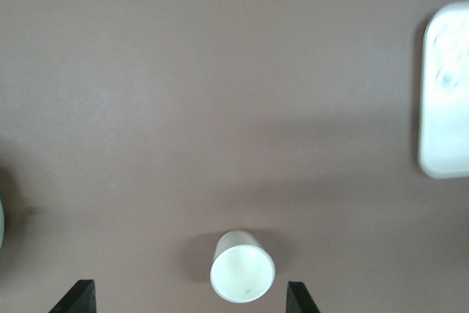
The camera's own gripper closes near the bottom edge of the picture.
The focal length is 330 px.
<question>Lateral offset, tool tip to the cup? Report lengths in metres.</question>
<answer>Right: 0.050 m.</answer>
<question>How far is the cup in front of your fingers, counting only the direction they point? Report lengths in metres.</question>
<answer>Around 0.233 m.</answer>
